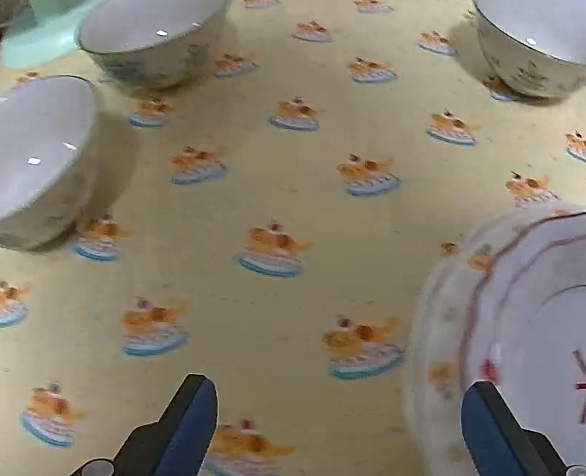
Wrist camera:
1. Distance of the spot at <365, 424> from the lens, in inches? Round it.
8 inches
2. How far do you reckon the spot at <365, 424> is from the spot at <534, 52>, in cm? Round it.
27 centimetres
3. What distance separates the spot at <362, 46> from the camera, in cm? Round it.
37 centimetres
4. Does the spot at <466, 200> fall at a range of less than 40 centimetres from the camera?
Yes
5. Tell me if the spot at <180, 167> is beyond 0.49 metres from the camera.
No
